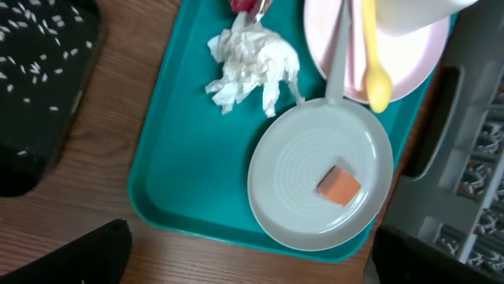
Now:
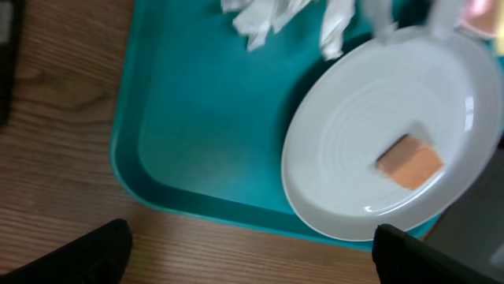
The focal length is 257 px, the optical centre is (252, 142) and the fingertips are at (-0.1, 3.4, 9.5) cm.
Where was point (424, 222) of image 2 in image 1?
[361, 232]
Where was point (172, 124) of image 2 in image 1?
[171, 163]
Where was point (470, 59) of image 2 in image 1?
[361, 115]
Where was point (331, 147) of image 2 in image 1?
[282, 177]
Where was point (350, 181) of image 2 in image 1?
[300, 203]
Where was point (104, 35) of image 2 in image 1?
[131, 108]
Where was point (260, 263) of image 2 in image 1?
[238, 281]
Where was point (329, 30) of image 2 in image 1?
[267, 101]
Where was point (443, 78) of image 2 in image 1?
[349, 126]
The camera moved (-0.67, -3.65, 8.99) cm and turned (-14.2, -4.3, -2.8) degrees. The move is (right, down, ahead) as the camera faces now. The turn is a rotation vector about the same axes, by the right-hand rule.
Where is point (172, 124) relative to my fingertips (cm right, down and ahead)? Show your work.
Match in image 1: (171, 163)
Lens distortion: small
With the camera's turn undone = (171, 163) rotated by (14.2, 4.3, 2.8) degrees = (192, 96)
Shift in y = 96 - 124 = -28 px
Pixels from centre = 96 - 142 = -46 px
Depth = (focal length * move down - pixels from centre * move ahead) / shift = (257 * (-3.65) - (-46) * 8.99) / (-28) = (-938.05 - (-413.54)) / (-28) = -524.51 / (-28) = 18.7 cm
Right of the camera = (x - centre x) * depth / focal length = (172 - 252) * 18.7 / 257 = -5.8 cm
Down from the camera = (y - centre y) * depth / focal length = (124 - 142) * 18.7 / 257 = -1.3 cm
From the fingertips = (right, down, depth) - fingertips = (-5.8, -1.3, 18.7) - (-0.1, 3.4, 9.5) = (-5.7, -4.7, 9.2) cm
Would the fingertips close on that exact spot? no
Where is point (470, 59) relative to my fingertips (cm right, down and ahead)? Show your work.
Match in image 1: (361, 115)
Lens distortion: small
With the camera's turn undone = (361, 115) rotated by (14.2, 4.3, 2.8) degrees = (395, 52)
Shift in x = 395 - 470 = -75 px
Pixels from centre = 395 - 252 = 143 px
Depth = (focal length * move right - pixels from centre * move ahead) / shift = (257 * (-0.67) - 143 * 8.99) / (-75) = (-172.19 - 1285.57) / (-75) = -1457.76 / (-75) = 19.4 cm
Right of the camera: about 16.7 cm
Down from the camera: about -6.4 cm
From the fingertips = (right, down, depth) - fingertips = (16.7, -6.4, 19.4) - (-0.1, 3.4, 9.5) = (16.8, -9.8, 9.9) cm
Would the fingertips close on that exact spot? no
